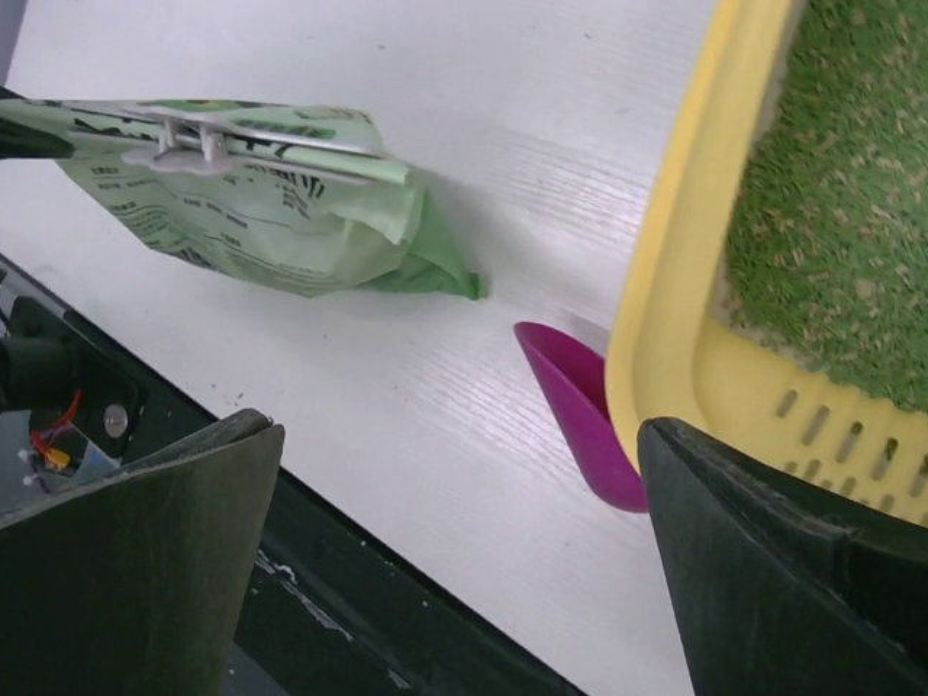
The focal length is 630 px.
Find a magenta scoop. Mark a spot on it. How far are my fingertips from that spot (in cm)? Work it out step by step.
Where the fingertips would meet: pixel (457, 422), depth ≈ 14.9 cm
Magenta scoop: pixel (569, 366), depth ≈ 32.5 cm
Ahead = object depth - fingertip depth = 32.5 - 14.9 = 17.6 cm
Right of the fingertips ≈ 5.5 cm
Down from the fingertips ≈ -0.7 cm
Distance = √(ahead² + right² + down²) = √(17.6² + 5.5² + (-0.7)²) = 18.5 cm
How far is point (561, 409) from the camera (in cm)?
30.4
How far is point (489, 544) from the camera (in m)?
0.379
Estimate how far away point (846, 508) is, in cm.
8.9
